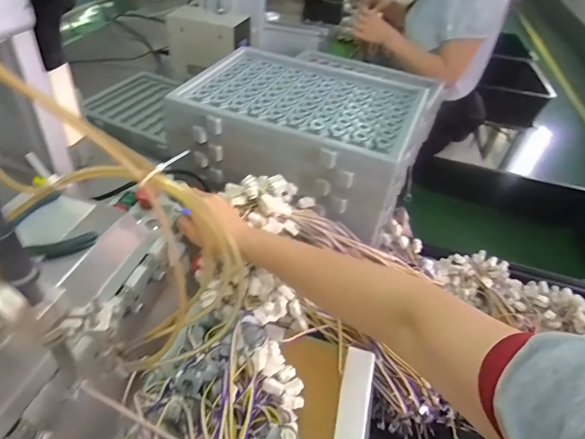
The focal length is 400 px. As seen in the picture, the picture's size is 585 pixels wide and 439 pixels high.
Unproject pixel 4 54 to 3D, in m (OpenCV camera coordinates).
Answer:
(-0.301, -0.172, 0.395)

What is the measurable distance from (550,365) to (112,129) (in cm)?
99.8

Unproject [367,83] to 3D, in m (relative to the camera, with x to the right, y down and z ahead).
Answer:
(0.146, -0.269, 0.809)

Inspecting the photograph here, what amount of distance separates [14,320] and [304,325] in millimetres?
419

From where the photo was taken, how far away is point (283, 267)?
444 mm

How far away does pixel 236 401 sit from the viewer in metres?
0.447

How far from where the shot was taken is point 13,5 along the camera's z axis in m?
0.375

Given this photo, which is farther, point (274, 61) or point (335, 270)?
point (274, 61)

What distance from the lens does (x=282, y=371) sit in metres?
0.497

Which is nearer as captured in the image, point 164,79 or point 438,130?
point 164,79

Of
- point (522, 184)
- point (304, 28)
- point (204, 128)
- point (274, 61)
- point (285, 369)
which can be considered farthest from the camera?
point (522, 184)

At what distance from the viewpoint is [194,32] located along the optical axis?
1108 millimetres

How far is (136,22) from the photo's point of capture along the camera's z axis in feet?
5.291

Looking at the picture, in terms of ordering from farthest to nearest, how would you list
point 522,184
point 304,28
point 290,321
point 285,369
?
point 522,184
point 304,28
point 290,321
point 285,369

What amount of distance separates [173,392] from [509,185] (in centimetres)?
133.2

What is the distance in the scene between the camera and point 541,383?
246 millimetres

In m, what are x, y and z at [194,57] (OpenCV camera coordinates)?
(-0.295, -0.484, 1.178)

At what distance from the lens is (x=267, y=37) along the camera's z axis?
1220mm

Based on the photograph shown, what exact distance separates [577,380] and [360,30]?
1.245m

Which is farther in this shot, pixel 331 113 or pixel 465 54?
pixel 465 54

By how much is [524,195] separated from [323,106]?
1004 millimetres

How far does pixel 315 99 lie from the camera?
74.1 centimetres

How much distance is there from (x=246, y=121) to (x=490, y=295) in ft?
2.032
